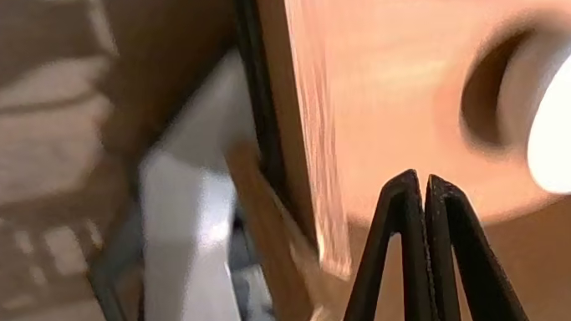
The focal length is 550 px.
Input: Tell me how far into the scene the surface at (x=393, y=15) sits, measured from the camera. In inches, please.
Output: 10.6
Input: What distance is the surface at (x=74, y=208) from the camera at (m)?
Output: 0.864
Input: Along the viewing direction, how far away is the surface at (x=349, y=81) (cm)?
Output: 27.9
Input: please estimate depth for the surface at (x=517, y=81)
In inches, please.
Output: 10.4
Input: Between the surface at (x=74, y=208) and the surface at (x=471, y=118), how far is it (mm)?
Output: 703
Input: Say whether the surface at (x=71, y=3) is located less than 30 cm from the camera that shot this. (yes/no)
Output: no
